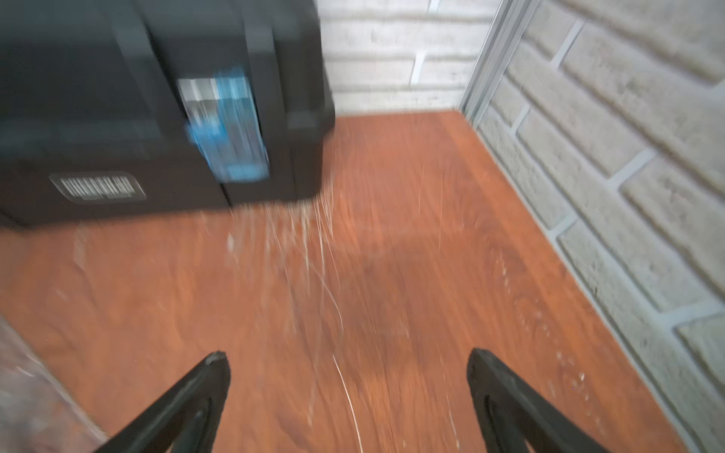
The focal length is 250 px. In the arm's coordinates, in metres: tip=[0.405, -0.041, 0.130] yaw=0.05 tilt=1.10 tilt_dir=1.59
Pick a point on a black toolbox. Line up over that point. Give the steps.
Black toolbox: pixel (99, 151)
Going straight down, the gripper lands at: (344, 397)
Gap right in the picture: about -0.187 m
Gap up in the picture: about 0.131 m
Picture right, in the arm's axes = (cos(yaw), sin(yaw)) = (cos(0.05), sin(0.05)) = (0.999, 0.050)
Picture up, in the arm's axes = (-sin(yaw), cos(yaw)) = (-0.050, 0.999)
Move = gap right * picture right + gap up * picture up = -0.187 * (0.999, 0.050) + 0.131 * (-0.050, 0.999) = (-0.193, 0.122) m
Goal = tip + move = (0.405, -0.041) + (-0.193, 0.122) = (0.212, 0.081) m
Length of the move = sqrt((-0.193)^2 + 0.122^2) = 0.228 m
Already lined up (within 0.02 m)? 0.228 >= 0.02, so no
